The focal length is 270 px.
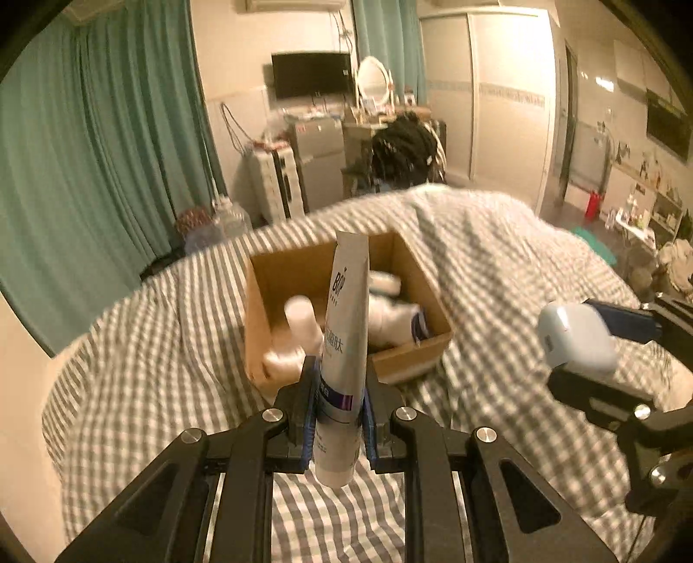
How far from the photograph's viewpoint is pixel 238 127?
169.6 centimetres

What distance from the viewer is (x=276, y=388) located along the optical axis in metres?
0.243

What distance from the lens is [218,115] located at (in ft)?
5.125

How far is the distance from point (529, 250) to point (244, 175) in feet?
6.898

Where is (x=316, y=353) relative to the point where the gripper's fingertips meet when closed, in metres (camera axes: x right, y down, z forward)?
(-0.024, 0.036, 0.202)

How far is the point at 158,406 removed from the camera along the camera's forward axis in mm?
243

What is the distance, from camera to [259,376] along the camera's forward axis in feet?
0.848

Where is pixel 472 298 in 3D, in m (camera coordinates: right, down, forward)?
(0.197, 0.001, 0.350)

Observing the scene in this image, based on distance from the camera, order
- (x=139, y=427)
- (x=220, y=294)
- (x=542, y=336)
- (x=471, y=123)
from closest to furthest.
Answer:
(x=542, y=336), (x=139, y=427), (x=220, y=294), (x=471, y=123)

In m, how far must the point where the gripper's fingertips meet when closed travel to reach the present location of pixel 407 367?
0.176

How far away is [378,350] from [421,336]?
0.250 ft

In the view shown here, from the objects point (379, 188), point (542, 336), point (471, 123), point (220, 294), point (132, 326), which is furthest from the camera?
point (471, 123)

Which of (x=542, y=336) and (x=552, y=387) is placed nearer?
(x=552, y=387)

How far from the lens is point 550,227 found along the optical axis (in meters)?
0.565

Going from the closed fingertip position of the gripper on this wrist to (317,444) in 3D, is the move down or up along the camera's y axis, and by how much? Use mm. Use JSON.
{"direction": "down", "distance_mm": 25}

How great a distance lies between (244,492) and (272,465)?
0.016 meters

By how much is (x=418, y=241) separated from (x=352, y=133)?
1.965m

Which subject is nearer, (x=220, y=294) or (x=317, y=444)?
(x=317, y=444)

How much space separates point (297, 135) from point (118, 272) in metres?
1.524

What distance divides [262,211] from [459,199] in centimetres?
177.2

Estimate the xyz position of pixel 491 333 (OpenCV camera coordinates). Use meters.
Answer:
(0.197, 0.046, 0.294)

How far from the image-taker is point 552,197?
173.8 cm

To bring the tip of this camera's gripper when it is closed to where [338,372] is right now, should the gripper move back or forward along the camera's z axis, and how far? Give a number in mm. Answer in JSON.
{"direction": "back", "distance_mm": 44}

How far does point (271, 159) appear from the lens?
1.609 meters

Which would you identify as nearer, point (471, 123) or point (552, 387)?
point (552, 387)

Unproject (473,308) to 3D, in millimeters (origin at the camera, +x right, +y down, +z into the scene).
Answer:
(190, 16, 334)

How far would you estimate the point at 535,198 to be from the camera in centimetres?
180.9
